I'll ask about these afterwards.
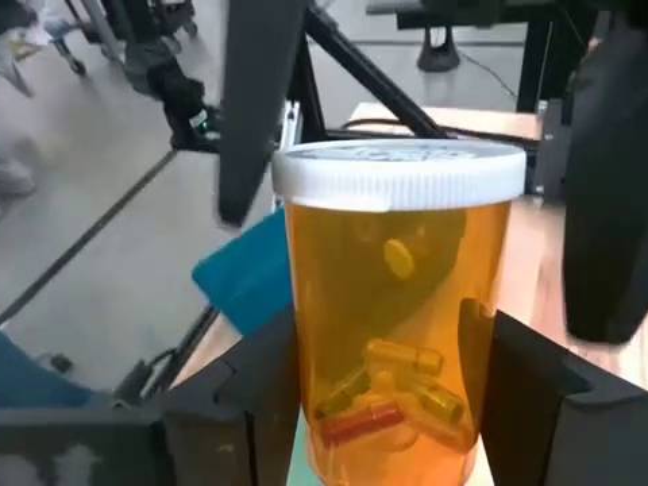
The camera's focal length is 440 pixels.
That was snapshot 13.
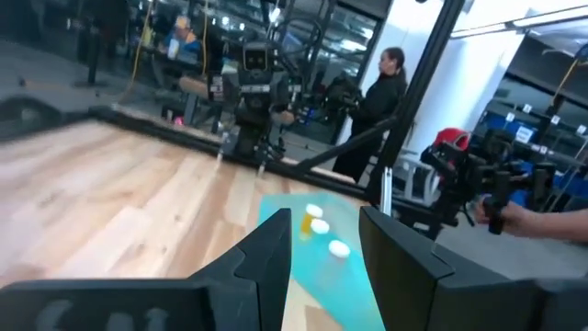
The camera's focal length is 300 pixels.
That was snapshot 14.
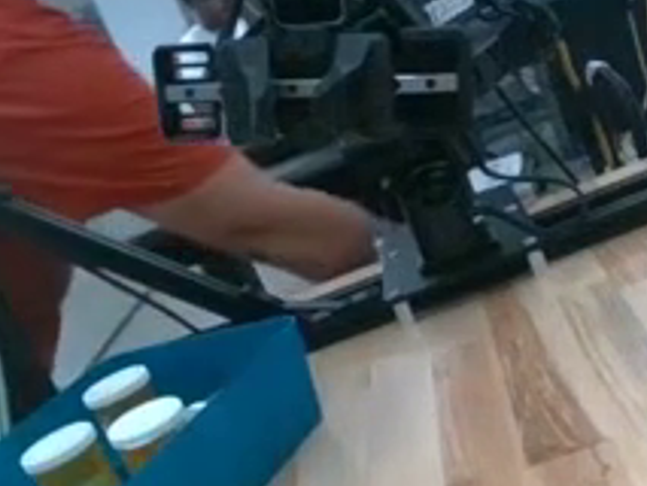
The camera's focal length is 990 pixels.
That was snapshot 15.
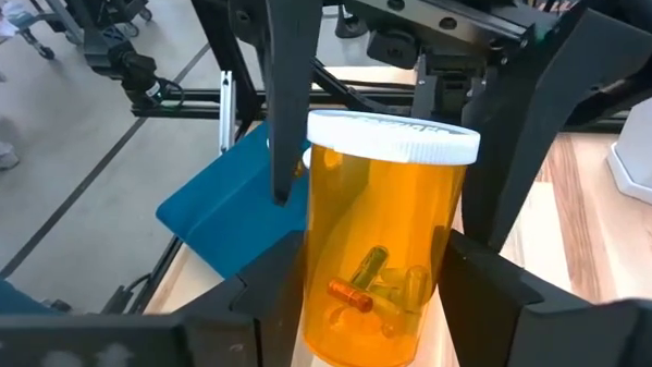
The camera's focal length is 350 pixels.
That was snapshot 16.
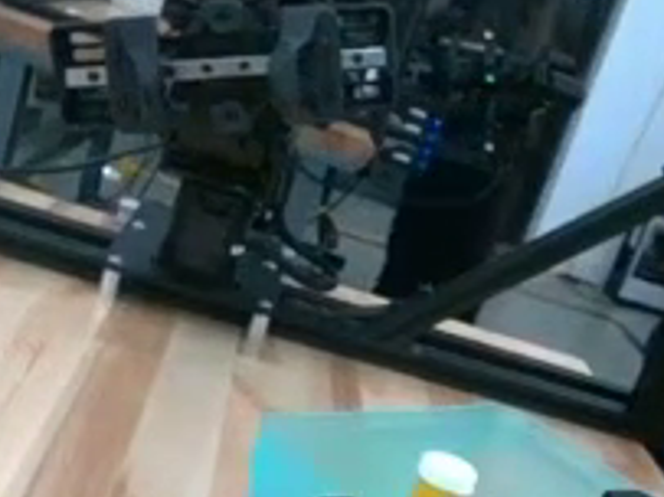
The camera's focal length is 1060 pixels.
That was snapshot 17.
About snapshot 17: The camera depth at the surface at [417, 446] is 0.517 meters.
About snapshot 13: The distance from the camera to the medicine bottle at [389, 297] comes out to 0.075 meters.
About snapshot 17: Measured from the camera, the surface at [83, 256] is 0.765 meters away.
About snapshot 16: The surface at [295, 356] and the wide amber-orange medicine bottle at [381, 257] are 0.350 meters apart.
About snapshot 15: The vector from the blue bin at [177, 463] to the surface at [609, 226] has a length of 0.402 meters.
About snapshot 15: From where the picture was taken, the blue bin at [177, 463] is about 0.522 meters away.
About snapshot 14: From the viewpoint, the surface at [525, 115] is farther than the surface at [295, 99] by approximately 3.407 meters.
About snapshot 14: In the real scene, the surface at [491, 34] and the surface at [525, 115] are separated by 1.235 meters, point to point.
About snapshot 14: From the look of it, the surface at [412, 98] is 0.741 meters from the camera.
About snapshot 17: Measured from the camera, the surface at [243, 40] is 0.586 meters away.
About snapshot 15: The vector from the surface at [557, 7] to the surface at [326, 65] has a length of 0.755 meters.
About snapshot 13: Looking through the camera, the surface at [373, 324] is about 0.078 meters away.
